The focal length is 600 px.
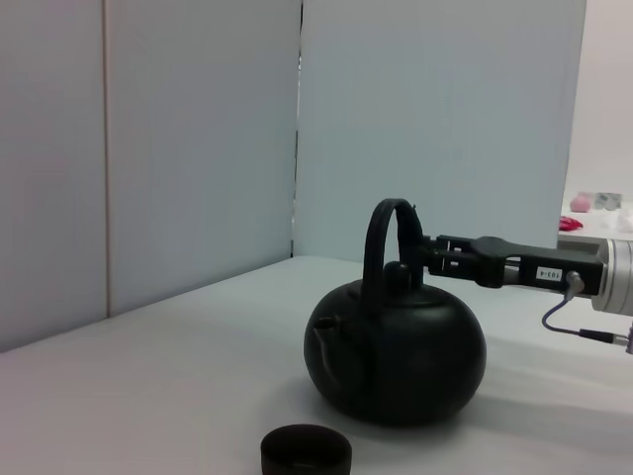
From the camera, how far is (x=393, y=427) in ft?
1.40

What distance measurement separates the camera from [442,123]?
881mm

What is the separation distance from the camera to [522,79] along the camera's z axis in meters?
0.83

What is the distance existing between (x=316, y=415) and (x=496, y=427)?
0.13 metres

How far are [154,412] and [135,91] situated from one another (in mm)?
356

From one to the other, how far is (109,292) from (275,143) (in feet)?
1.23

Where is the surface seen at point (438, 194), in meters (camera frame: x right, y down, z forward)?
(0.192, -0.068, 0.900)

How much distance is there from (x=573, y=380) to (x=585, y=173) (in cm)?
195.2

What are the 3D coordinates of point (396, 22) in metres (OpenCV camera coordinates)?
(0.126, -0.319, 0.889)

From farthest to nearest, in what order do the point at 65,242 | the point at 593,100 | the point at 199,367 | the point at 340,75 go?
the point at 593,100
the point at 340,75
the point at 65,242
the point at 199,367

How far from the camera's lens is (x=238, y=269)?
86.7 centimetres

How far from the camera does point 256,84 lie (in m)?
0.85

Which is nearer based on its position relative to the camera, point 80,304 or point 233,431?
point 233,431

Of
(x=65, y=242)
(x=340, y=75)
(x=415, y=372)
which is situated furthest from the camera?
(x=340, y=75)

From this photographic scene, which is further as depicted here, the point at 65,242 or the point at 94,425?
the point at 65,242

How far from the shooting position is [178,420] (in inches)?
16.82

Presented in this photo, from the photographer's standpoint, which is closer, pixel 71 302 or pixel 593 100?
pixel 71 302

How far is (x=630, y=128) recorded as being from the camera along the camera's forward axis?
2.16 metres

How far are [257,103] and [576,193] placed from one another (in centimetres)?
176.8

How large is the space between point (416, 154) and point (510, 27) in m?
0.21

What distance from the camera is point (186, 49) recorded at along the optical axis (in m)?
0.71

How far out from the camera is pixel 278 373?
0.51 m

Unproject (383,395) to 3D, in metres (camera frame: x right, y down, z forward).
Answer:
(0.049, 0.103, 0.402)
